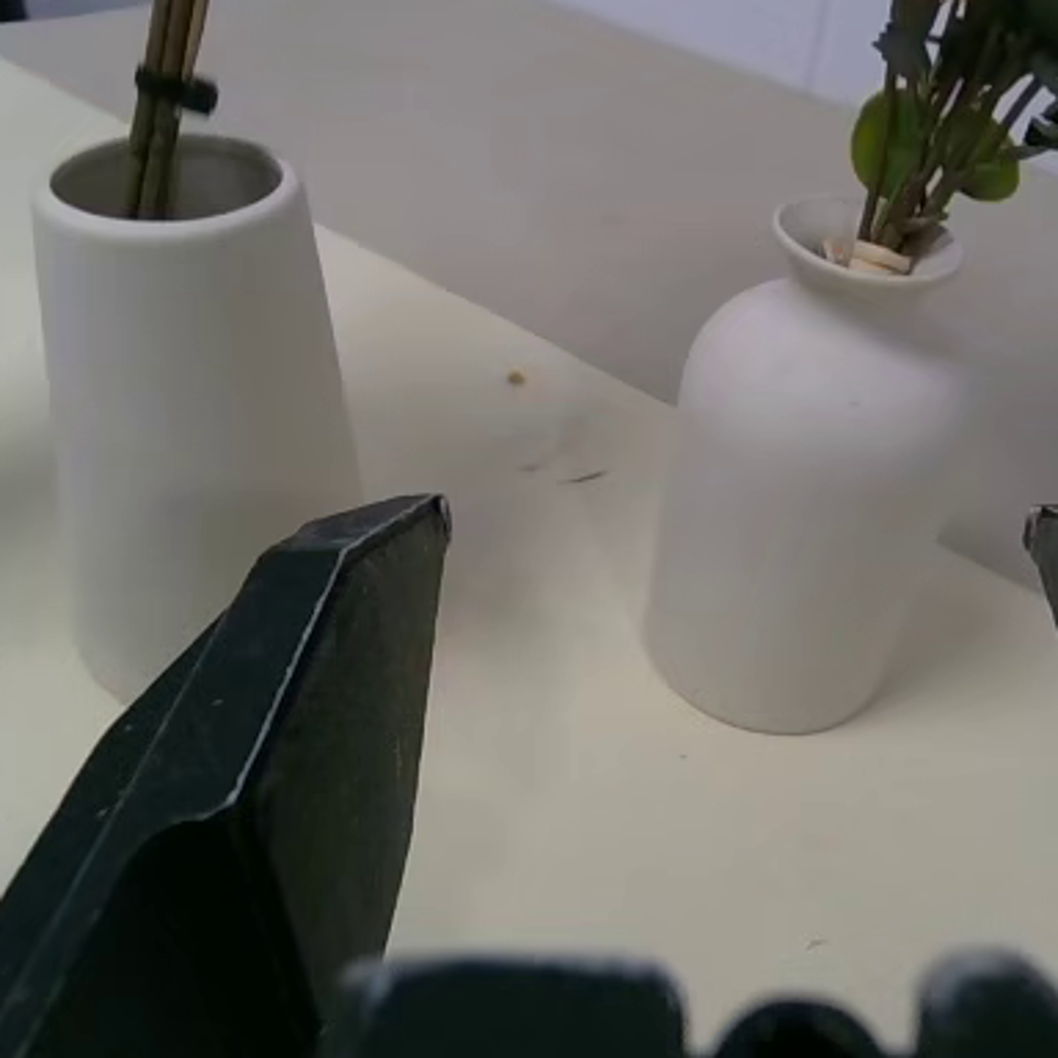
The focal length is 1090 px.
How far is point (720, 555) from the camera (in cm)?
28.1
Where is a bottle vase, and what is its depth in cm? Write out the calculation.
Position in the image: (800, 497)
Opposite edges: (676, 421), (947, 517)
Apparent size = sqrt((947 - 676)^2 + (517 - 421)^2) = 288 px
Actual size ≈ 7.2 cm
Depth = focal length * actual size / apparent size = 1090 * 7.2 / 288 = 27.2 cm
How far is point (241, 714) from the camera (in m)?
0.06
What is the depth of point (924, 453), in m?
0.26
